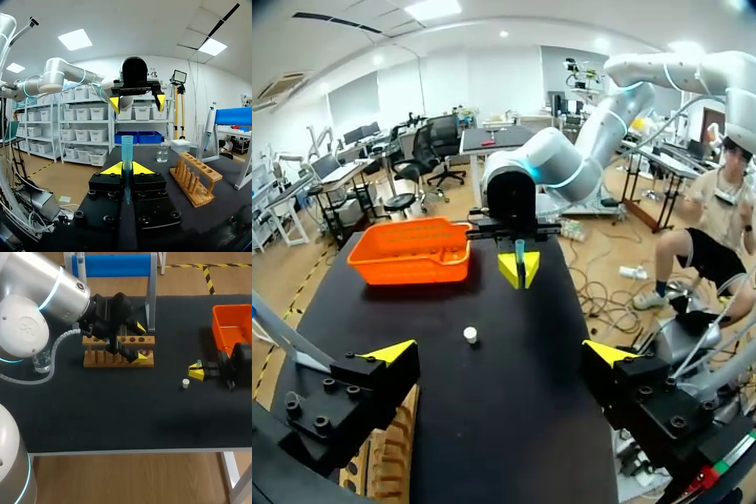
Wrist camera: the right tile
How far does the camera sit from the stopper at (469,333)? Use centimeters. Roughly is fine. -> 36 centimeters
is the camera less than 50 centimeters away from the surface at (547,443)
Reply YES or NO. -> YES
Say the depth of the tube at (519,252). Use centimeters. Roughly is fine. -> 24 centimeters
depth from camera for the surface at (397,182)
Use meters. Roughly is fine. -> 3.21 meters
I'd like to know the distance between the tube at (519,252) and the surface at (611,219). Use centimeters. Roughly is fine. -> 221 centimeters
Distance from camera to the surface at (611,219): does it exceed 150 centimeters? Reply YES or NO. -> YES
